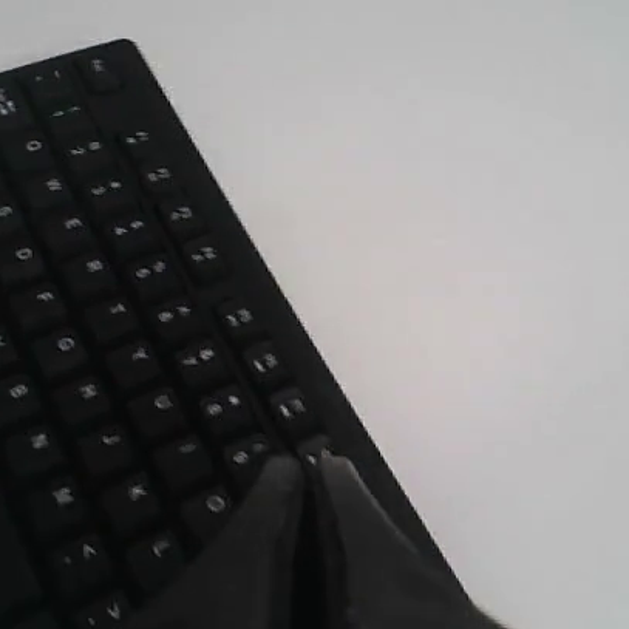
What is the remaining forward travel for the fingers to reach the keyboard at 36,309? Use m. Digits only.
0.144
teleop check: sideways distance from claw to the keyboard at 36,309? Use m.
left 0.087
